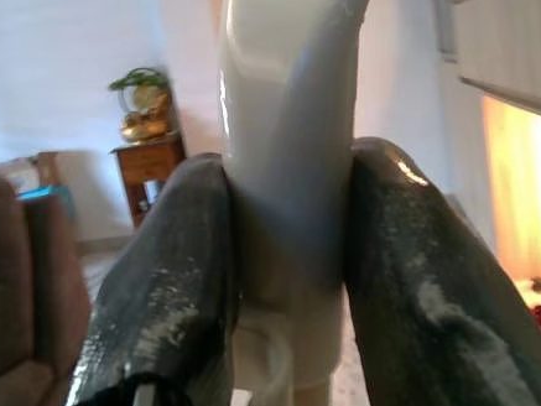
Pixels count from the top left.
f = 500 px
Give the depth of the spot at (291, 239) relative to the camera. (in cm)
around 8 cm
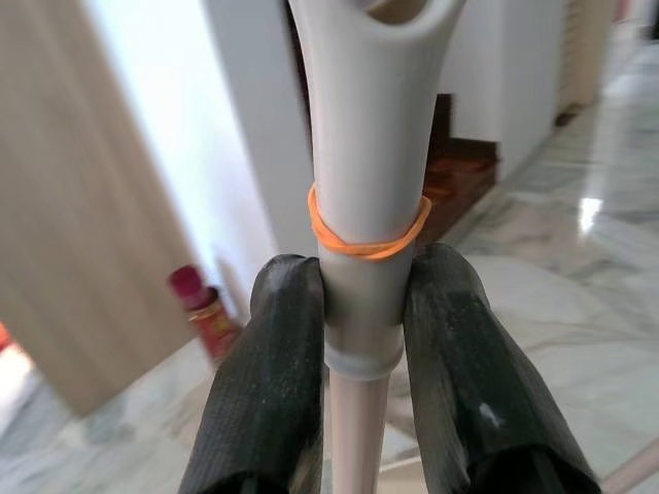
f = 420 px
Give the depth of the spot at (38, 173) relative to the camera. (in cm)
around 87 cm
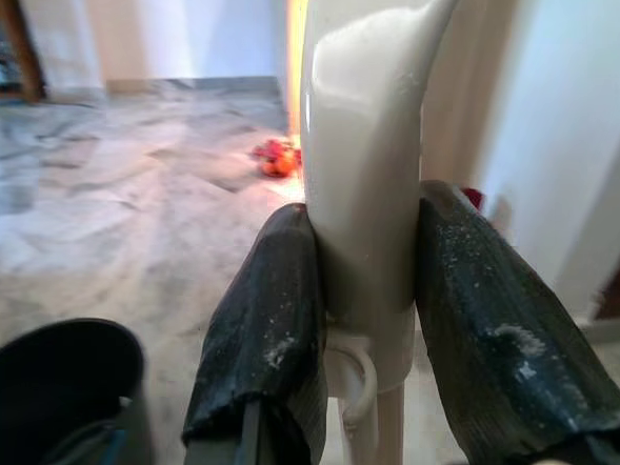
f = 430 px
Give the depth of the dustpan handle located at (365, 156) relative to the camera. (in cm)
around 7 cm
